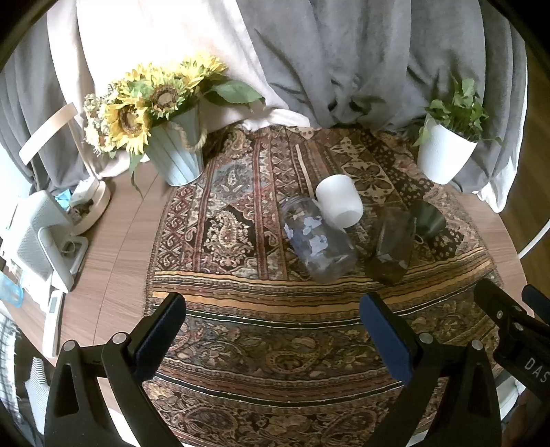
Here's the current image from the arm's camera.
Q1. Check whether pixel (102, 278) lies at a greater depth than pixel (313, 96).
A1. No.

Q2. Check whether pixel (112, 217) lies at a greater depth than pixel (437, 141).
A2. Yes.

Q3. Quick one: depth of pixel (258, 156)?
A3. Around 472mm.

